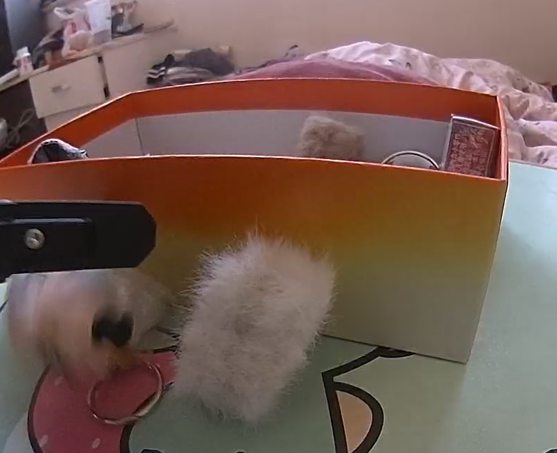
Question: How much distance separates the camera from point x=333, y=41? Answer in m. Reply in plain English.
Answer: Looking through the camera, point x=333, y=41 is about 1.4 m away.

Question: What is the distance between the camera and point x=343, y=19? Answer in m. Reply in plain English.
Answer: The depth at point x=343, y=19 is 1.4 m.

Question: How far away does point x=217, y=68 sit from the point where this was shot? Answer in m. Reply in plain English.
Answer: The range from the camera to point x=217, y=68 is 1.5 m.

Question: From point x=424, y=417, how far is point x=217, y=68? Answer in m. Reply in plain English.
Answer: The vector from point x=424, y=417 to point x=217, y=68 has a length of 1.5 m.

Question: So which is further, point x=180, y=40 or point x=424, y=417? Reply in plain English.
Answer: Between point x=180, y=40 and point x=424, y=417, the one lying at greater depth is point x=180, y=40.

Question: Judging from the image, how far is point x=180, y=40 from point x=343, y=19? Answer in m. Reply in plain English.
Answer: As the crow flies, point x=180, y=40 to point x=343, y=19 is 0.6 m.

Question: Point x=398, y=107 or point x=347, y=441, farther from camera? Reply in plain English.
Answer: Checking point x=398, y=107 against point x=347, y=441, the farther from the camera turns out to be point x=398, y=107.

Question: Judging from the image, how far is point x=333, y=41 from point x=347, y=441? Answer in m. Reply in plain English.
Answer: Measured point to point, point x=333, y=41 and point x=347, y=441 are 1.5 m apart.

